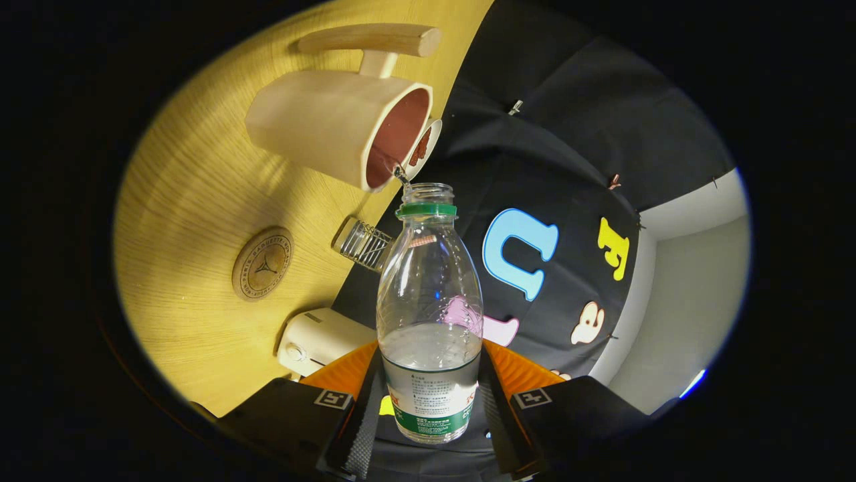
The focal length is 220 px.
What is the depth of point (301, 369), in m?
0.25
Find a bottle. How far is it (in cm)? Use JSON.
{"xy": [429, 292], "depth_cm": 10.3}
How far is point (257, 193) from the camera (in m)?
0.14
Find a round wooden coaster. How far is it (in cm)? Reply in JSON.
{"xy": [263, 262], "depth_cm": 18.0}
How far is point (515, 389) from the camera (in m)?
0.07
